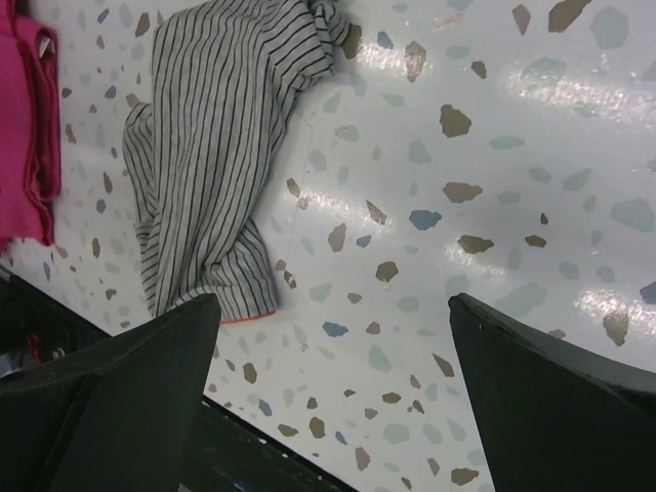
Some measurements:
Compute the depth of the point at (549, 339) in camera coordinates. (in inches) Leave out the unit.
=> 3.8
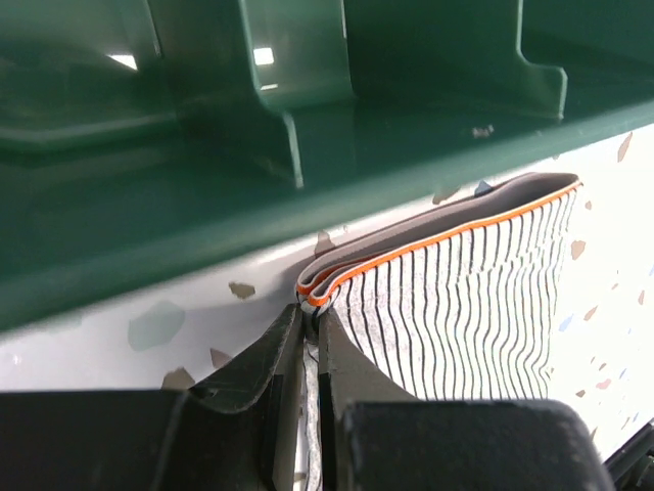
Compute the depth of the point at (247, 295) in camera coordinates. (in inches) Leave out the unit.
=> 5.7
